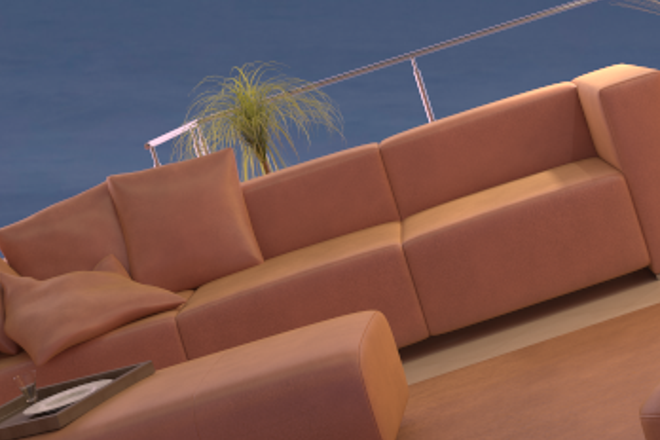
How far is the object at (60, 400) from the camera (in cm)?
444.8
